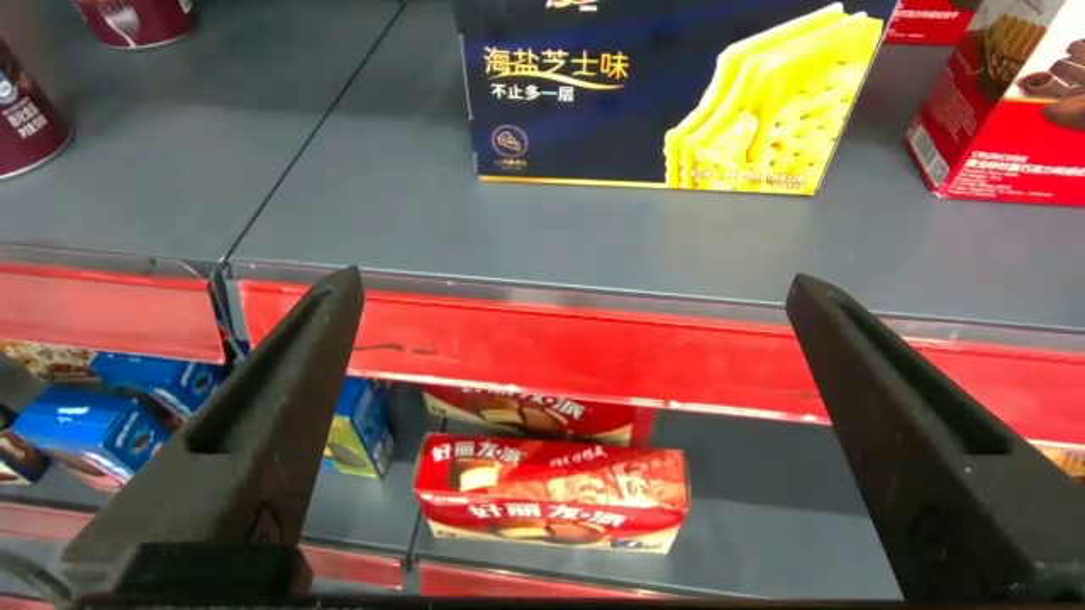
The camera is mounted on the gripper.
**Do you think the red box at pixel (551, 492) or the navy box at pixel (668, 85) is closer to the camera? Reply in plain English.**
Looking at the red box at pixel (551, 492) and the navy box at pixel (668, 85), the camera sits closer to the navy box.

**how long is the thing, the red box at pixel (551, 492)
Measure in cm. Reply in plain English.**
Measured end to end, the red box at pixel (551, 492) is approximately 24.6 centimeters.

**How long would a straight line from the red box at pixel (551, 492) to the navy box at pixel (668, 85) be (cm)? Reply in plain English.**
The distance separating the red box at pixel (551, 492) and the navy box at pixel (668, 85) is roughly 37.5 centimeters.

